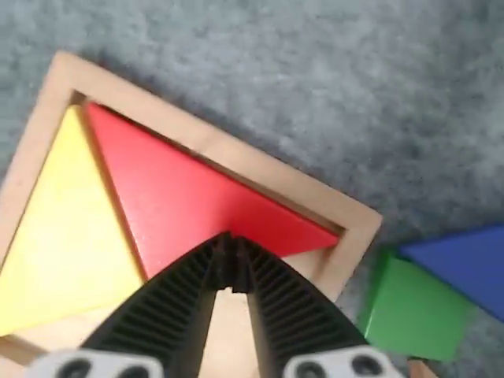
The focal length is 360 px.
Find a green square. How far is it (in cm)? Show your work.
Pixel: (413, 315)
Edges: (369, 293), (464, 327)
Span in pixels = √((464 − 369)² + (327 − 293)²) = 101 px
Actual span ≈ 3.5 cm
Depth = focal length × actual span ÷ span in pixels = 360 × 3.5 ÷ 101 = 12.5 cm
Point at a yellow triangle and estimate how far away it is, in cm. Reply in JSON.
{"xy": [71, 264], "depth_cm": 12.9}
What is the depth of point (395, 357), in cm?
14.1
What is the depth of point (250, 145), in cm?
12.9
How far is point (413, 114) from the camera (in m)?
0.124
